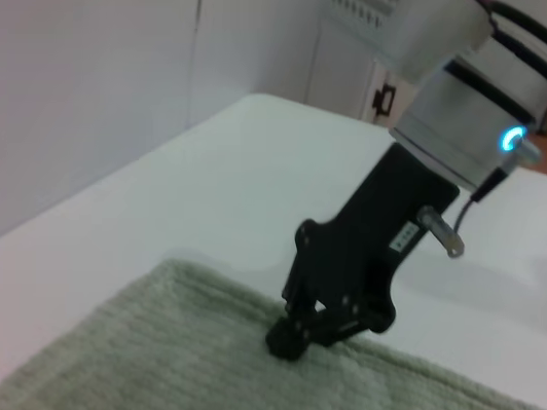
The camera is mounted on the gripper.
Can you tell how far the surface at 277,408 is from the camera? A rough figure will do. Roughly 0.34 meters.
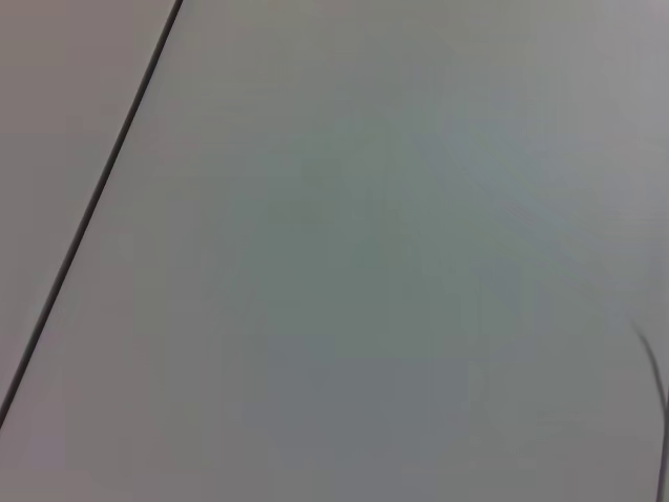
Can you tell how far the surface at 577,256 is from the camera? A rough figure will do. Roughly 0.41 meters.
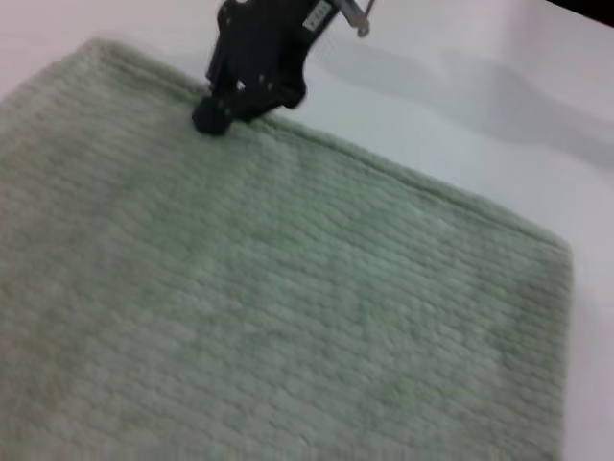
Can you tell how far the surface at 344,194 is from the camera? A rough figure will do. Roughly 0.38 meters.
